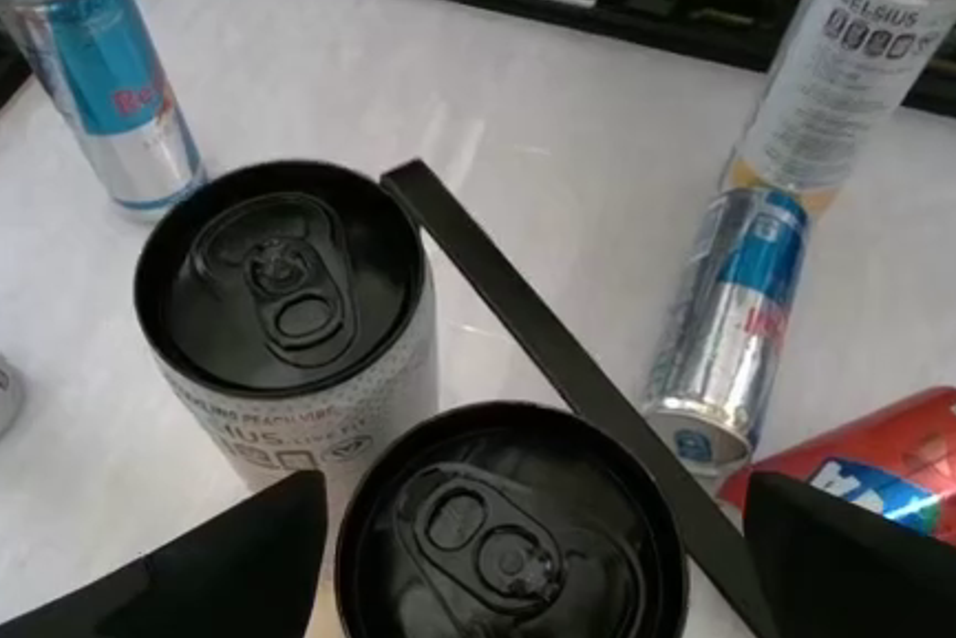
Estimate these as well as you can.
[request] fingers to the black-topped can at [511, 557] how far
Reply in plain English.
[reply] Straight-line range from the fingertips to the black-topped can at [511, 557]: 10 millimetres.
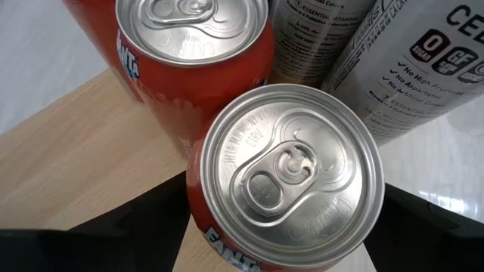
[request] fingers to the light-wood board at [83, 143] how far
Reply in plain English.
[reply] Straight-line range from the fingertips to the light-wood board at [83, 143]: 156 millimetres.
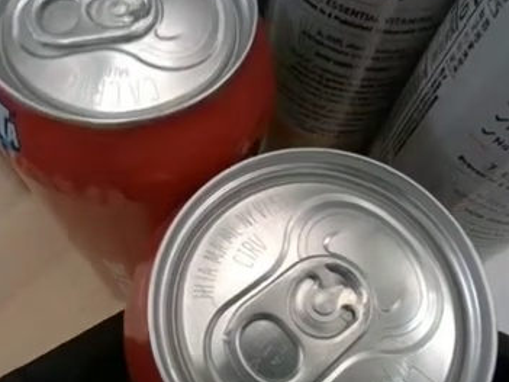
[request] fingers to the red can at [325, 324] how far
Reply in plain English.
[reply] Straight-line range from the fingertips to the red can at [325, 324]: 37 millimetres.
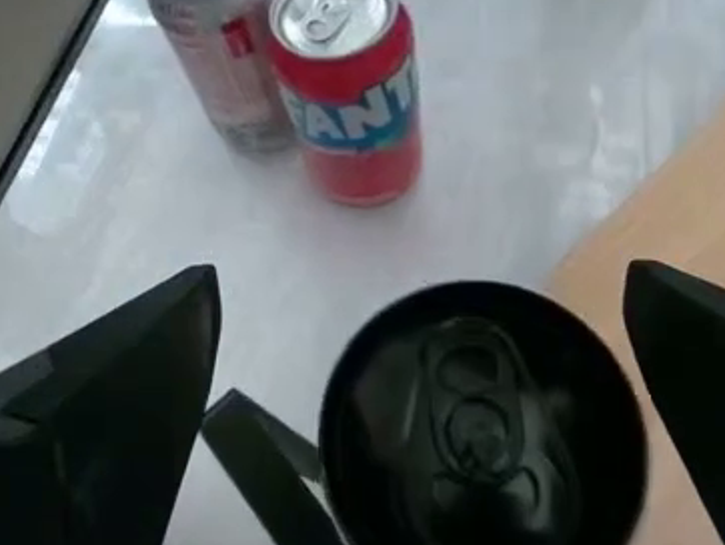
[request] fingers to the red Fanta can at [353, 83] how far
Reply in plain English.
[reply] Straight-line range from the fingertips to the red Fanta can at [353, 83]: 170 millimetres.
